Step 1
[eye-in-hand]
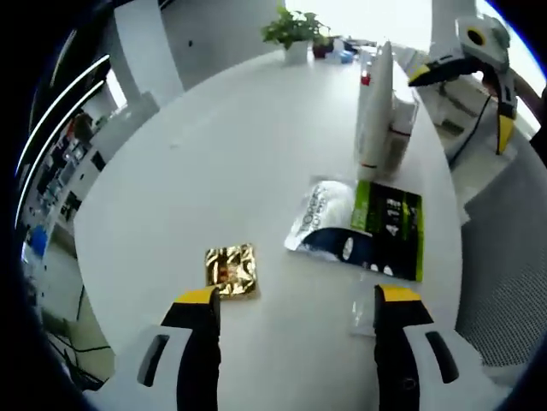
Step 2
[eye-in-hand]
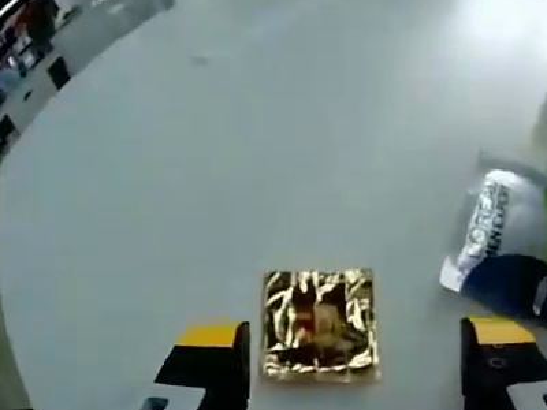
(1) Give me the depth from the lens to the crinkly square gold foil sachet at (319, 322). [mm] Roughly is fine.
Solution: Approximately 144 millimeters.
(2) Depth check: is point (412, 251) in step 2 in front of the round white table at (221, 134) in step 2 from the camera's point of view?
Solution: Yes.
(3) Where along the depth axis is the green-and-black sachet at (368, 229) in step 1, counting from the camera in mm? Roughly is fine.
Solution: Approximately 190 millimeters.
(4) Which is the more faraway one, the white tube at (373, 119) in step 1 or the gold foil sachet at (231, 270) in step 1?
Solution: The gold foil sachet.
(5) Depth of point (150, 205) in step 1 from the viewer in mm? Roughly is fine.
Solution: Approximately 266 millimeters.
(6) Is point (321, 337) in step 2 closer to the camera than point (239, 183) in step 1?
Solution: Yes.
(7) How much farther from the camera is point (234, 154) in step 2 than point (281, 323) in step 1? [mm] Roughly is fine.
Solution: 84 millimeters.
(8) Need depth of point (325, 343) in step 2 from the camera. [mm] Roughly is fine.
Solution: Approximately 137 millimeters.
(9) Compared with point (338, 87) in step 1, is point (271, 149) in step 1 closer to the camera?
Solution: Yes.
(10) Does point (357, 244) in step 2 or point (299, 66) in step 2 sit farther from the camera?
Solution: Point (299, 66) in step 2.
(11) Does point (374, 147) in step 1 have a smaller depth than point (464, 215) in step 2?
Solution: No.
